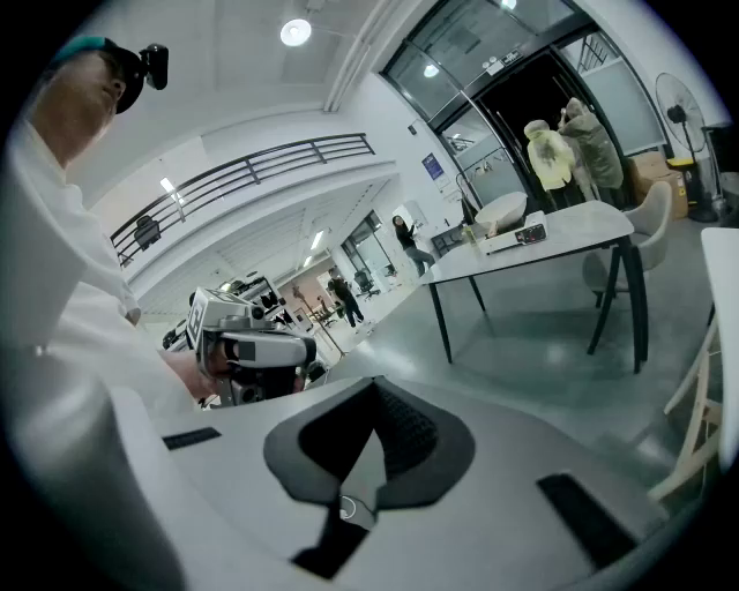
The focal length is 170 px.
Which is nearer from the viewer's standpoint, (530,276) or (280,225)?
(530,276)

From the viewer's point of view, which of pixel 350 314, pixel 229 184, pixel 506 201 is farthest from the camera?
pixel 350 314

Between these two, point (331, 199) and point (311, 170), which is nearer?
point (311, 170)

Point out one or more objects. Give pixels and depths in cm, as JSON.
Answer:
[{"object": "pan", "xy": [504, 212], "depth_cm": 68.2}]

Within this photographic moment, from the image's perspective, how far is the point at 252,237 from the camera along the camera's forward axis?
274.4 centimetres

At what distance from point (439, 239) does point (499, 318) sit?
7.991 feet

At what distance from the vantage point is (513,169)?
1.892m

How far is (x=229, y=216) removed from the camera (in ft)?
6.541

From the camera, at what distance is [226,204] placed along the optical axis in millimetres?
1902

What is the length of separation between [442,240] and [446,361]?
2.729 meters

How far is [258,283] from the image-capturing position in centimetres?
205.8

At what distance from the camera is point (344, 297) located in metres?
3.736

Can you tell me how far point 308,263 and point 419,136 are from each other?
154.23 inches

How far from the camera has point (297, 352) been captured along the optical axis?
0.446 ft

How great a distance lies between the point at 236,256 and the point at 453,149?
15.044 feet

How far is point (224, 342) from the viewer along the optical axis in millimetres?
135

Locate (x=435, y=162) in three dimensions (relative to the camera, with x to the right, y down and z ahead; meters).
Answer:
(1.125, -2.413, 2.598)

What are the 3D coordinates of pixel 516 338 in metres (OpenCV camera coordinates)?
(1.107, 0.334, 1.107)
